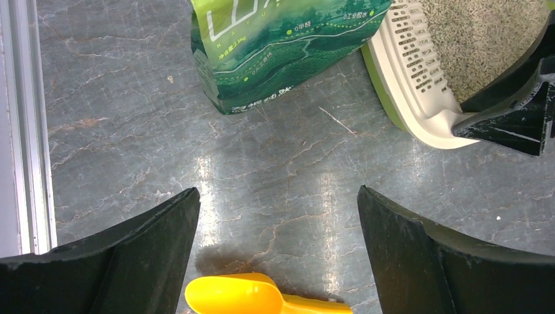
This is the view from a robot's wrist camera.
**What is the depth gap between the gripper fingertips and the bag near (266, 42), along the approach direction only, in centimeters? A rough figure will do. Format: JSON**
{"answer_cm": 15}

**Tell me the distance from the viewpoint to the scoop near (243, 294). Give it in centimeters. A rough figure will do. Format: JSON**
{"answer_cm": 35}

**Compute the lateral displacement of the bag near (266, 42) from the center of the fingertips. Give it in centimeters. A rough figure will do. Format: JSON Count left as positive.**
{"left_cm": 1}

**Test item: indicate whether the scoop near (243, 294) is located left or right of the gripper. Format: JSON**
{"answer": "left"}

